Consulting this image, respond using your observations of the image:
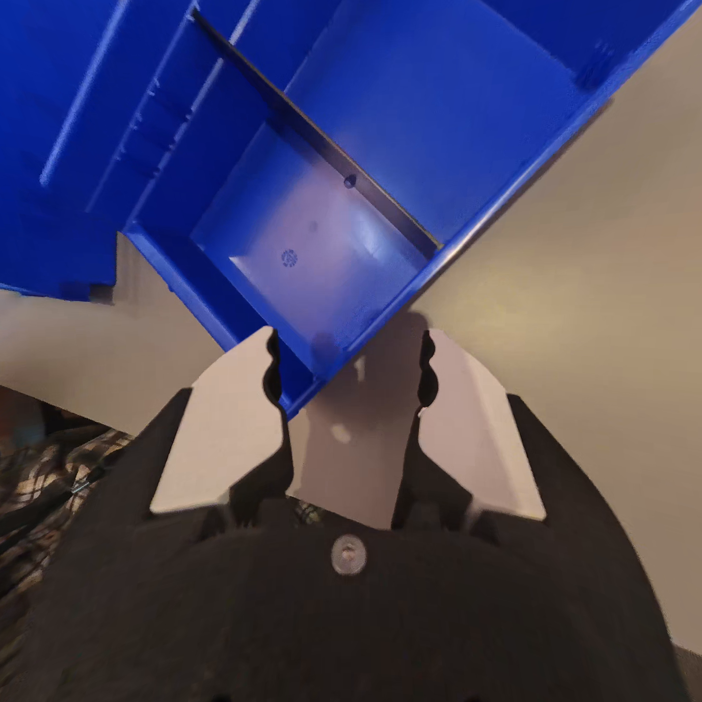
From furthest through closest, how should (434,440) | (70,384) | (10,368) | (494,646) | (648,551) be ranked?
1. (10,368)
2. (70,384)
3. (648,551)
4. (434,440)
5. (494,646)

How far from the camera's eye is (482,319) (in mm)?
209

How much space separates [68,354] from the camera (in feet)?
1.126

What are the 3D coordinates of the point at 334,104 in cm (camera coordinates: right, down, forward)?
(-1.2, -18.5, 22.1)

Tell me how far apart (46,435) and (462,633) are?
0.618 meters

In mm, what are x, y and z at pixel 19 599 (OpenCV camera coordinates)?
(-294, 221, 261)

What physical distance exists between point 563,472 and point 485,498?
2.2 cm

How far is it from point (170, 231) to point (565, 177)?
30.1 centimetres

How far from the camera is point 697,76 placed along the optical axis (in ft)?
0.534

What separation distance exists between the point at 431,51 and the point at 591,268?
0.179 metres

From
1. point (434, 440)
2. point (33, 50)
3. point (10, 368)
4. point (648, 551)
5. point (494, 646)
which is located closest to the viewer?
point (494, 646)

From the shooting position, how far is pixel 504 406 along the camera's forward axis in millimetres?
86

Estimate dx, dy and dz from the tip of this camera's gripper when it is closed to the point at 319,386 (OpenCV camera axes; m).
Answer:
(-0.018, 0.029, 0.019)

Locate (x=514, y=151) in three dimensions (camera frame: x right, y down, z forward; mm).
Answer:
(106, -129, 191)

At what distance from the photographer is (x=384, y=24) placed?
20.5 centimetres

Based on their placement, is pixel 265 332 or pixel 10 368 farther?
pixel 10 368

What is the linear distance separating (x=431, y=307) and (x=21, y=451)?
1.822ft

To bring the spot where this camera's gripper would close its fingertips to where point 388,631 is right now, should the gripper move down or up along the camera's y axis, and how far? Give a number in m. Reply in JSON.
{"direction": "down", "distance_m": 0.049}

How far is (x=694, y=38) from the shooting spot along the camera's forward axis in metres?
0.162

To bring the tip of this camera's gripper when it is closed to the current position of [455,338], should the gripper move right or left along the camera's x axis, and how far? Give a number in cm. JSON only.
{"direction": "right", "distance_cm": 7.6}

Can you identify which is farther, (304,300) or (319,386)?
(304,300)

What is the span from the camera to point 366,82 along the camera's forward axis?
0.697 feet

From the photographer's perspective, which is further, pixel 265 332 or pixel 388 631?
pixel 265 332

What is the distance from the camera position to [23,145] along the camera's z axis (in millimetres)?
223

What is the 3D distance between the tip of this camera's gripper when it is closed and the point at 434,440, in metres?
0.079

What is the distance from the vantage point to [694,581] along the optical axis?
188 millimetres

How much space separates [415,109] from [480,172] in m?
0.064
